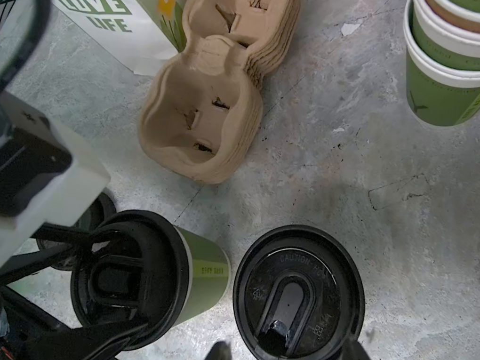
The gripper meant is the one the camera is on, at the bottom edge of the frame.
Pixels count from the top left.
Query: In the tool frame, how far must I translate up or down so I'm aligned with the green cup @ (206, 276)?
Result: down 0.10 m
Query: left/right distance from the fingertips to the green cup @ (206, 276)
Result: left 0.06 m
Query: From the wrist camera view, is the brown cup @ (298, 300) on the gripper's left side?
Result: no
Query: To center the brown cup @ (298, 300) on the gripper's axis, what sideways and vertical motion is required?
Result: right 0.01 m; down 0.06 m
